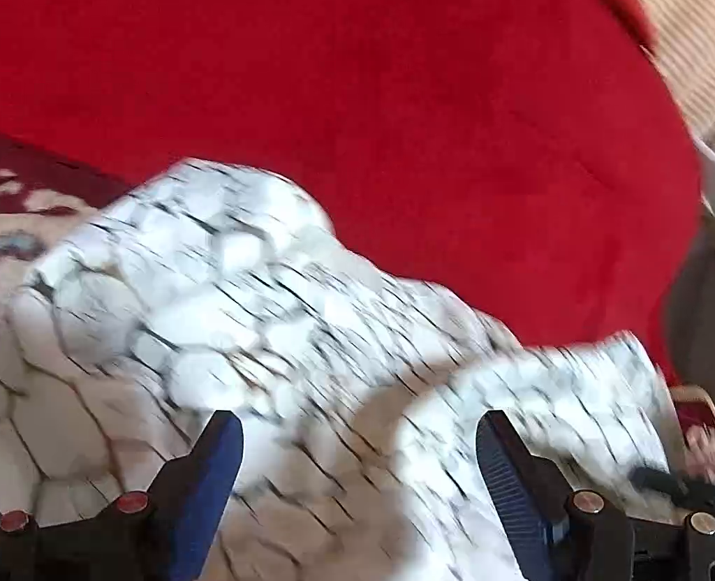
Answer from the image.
measured depth of the red cover near (289, 36) (mm) ... 365
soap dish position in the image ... No soap dish in this image.
the point at (186, 146) distance from viewpoint (mm) ... 350
the point at (394, 202) depth from viewpoint (mm) ... 437
